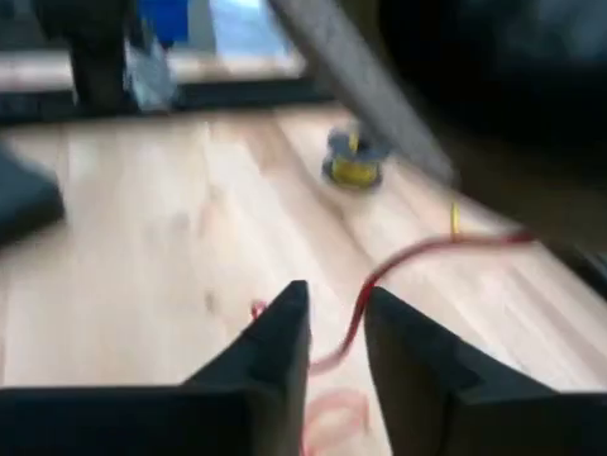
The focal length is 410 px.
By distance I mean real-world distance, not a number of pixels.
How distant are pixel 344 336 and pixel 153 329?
13.2cm

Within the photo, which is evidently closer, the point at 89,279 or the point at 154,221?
the point at 89,279

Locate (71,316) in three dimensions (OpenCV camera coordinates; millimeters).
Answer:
(-157, 59, 274)

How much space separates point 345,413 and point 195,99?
0.389 meters

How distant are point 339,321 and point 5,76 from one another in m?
0.496

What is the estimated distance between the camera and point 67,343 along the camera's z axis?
0.259 metres

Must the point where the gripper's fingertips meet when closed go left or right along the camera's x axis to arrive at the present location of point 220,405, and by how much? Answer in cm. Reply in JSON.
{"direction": "left", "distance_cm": 1.7}

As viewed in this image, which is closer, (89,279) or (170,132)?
(89,279)

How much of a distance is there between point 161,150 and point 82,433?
42.9 centimetres

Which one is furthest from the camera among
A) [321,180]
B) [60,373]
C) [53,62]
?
[53,62]

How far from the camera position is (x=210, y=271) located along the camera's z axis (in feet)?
1.048

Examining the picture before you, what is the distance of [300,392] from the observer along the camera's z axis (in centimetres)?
8.0

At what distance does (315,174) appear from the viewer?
43.8cm

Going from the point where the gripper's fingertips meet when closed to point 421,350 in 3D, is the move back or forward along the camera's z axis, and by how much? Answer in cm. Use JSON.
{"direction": "back", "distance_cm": 3.9}

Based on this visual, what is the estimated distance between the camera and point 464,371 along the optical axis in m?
0.063

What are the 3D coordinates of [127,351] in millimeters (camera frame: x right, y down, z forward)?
(-114, 79, 261)

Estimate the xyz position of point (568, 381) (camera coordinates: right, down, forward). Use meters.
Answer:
(0.190, 0.110, 0.291)

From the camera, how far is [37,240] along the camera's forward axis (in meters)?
0.318

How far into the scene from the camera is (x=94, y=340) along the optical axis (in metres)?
0.264

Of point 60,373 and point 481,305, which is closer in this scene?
point 60,373

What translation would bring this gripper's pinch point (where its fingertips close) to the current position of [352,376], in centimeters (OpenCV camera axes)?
(2.3, 7.9, 16.2)

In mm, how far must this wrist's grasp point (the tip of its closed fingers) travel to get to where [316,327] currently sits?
194

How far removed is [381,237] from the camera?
14.91 inches

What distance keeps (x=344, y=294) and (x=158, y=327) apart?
139 millimetres

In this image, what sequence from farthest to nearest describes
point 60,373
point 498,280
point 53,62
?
point 53,62 > point 498,280 > point 60,373

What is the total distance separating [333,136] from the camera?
0.437m

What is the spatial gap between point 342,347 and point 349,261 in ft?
0.278
